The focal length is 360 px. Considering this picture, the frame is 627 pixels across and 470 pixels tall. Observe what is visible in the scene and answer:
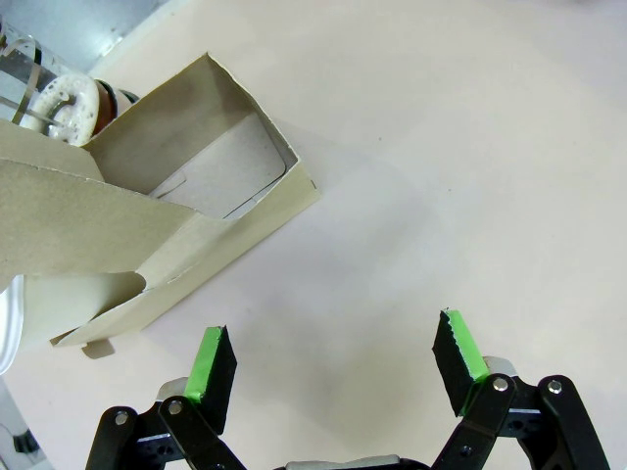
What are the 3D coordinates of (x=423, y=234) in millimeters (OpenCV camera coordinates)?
(74, -4, 232)

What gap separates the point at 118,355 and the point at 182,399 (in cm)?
21.9

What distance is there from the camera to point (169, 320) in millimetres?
255

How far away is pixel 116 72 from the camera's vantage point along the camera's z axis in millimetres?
280

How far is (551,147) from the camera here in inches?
8.69

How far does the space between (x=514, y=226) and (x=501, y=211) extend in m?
0.01

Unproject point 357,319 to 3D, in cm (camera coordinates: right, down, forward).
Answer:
(3.0, 5.4, 23.6)

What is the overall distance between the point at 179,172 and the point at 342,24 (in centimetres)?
17.6

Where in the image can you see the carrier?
(167, 235)

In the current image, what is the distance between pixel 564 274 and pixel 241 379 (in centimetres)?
25.1

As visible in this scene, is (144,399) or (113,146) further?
(144,399)

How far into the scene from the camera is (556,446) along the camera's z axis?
64 mm

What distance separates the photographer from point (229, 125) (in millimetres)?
252

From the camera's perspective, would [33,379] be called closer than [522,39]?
No

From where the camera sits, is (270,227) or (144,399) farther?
(144,399)

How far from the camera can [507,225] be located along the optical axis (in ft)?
0.73

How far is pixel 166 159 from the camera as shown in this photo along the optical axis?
0.791 ft

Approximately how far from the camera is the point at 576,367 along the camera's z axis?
0.21 m
